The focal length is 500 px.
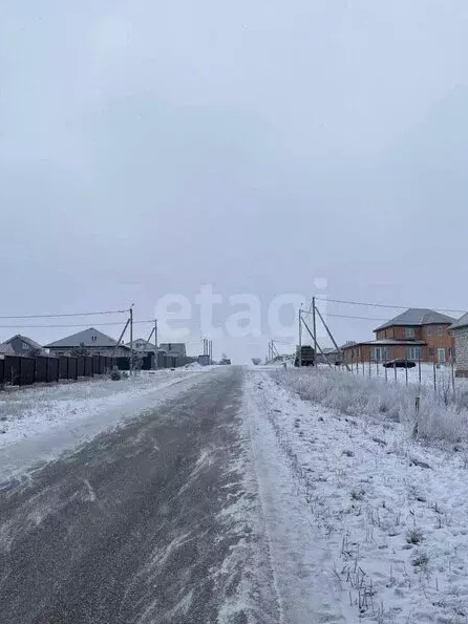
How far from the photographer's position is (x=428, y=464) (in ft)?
26.0

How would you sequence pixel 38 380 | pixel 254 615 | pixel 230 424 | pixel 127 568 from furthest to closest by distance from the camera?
pixel 38 380 > pixel 230 424 > pixel 127 568 > pixel 254 615

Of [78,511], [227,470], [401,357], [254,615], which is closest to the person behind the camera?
[254,615]

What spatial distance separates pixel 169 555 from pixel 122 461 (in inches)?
159

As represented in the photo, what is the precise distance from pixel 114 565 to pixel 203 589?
34.7 inches

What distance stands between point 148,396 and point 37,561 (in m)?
16.4

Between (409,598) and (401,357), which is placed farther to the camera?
(401,357)

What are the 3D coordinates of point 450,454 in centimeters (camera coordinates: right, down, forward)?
(390, 258, 897)

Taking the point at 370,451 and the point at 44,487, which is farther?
the point at 370,451

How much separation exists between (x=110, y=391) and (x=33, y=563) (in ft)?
67.9

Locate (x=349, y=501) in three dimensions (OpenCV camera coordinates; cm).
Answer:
(136, 223, 585)

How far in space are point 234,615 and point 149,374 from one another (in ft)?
159

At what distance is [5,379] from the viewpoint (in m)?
26.8

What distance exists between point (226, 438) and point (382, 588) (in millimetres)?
6750

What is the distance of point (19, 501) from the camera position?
5965 millimetres

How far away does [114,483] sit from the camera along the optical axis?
6875 millimetres

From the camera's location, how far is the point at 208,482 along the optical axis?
22.5 ft

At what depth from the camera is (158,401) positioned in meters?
18.3

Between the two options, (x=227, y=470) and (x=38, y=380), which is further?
(x=38, y=380)

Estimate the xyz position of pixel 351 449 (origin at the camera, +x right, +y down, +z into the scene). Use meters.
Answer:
(2.09, 2.46, 8.92)

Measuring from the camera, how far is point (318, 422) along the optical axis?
41.7 feet

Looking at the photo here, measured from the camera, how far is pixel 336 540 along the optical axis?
4719 millimetres

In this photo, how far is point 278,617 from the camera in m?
3.33
